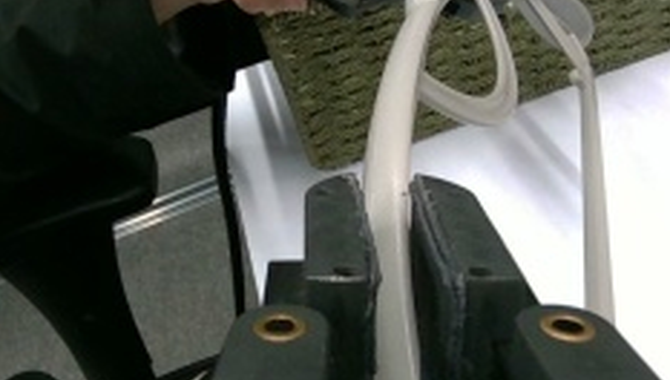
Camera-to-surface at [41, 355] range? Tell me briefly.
1350 millimetres.
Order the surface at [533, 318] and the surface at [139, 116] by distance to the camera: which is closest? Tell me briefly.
That would be the surface at [533, 318].
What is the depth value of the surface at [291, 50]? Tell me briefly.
That's 383 millimetres.
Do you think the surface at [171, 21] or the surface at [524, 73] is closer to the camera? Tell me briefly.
The surface at [171, 21], by the look of it.
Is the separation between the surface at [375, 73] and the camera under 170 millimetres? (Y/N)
N
